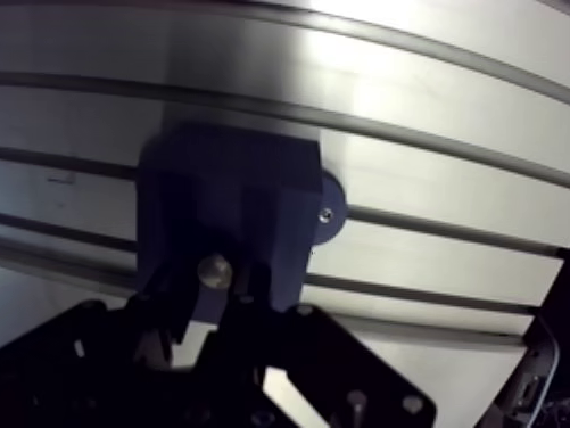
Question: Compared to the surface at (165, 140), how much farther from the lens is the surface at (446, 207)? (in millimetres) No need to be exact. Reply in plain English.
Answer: The surface at (446, 207) sits 50 mm further back.

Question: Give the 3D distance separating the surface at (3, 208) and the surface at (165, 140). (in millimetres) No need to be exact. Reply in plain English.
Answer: 157 mm or so.

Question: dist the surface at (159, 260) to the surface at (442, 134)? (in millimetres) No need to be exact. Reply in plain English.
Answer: Straight line: 157 mm.

